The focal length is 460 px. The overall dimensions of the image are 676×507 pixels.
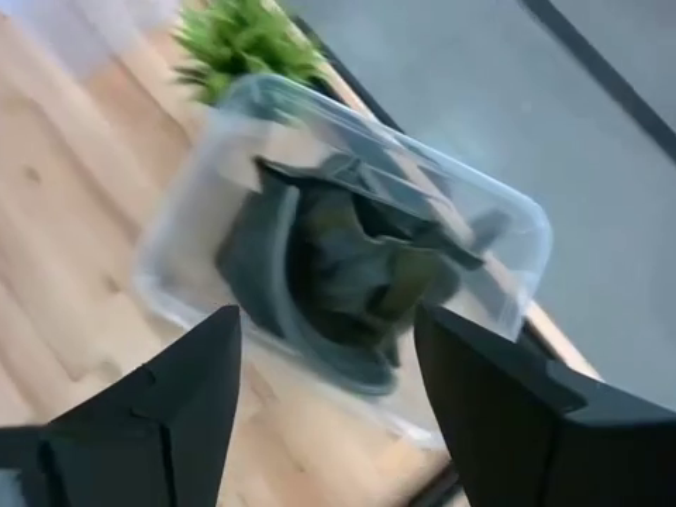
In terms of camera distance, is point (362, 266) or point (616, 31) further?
point (616, 31)

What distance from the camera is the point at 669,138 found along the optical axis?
5.093ft

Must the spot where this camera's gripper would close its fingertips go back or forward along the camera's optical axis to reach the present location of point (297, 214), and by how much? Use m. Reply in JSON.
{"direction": "forward", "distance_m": 0.233}

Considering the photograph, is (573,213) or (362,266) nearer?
(362,266)

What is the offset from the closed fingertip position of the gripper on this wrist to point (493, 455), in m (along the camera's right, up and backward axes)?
(0.028, -0.017, 0.026)

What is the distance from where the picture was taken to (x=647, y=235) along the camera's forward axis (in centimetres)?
148.8

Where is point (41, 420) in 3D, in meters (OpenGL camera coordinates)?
(-0.279, -0.158, -0.403)

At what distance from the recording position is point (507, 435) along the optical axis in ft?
0.258

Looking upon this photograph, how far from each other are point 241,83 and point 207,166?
6.6 cm

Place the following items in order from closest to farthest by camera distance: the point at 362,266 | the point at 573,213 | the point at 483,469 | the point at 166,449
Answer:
the point at 166,449 → the point at 483,469 → the point at 362,266 → the point at 573,213

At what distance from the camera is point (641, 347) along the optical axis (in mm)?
1412

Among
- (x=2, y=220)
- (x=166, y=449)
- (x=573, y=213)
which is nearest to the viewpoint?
(x=166, y=449)

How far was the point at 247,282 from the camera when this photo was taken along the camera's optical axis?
14.78 inches

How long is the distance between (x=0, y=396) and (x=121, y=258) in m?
0.171

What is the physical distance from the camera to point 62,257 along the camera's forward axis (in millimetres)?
432

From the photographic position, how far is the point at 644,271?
1.464 m

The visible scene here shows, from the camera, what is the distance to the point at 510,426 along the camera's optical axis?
0.254ft

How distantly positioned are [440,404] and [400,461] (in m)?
0.377

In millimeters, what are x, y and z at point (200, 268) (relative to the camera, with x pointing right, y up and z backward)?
(-135, -14, -440)

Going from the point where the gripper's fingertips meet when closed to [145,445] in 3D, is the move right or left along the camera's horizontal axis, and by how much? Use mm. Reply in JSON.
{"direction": "left", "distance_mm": 22}

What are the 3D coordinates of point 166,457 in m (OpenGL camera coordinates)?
(-0.023, -0.027, -0.059)

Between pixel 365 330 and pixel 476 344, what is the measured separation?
319 mm

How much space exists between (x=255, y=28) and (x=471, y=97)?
4.241 feet

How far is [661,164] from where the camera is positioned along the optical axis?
5.047 feet

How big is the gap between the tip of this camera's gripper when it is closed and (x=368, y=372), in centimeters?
25.0

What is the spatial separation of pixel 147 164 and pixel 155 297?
215 millimetres
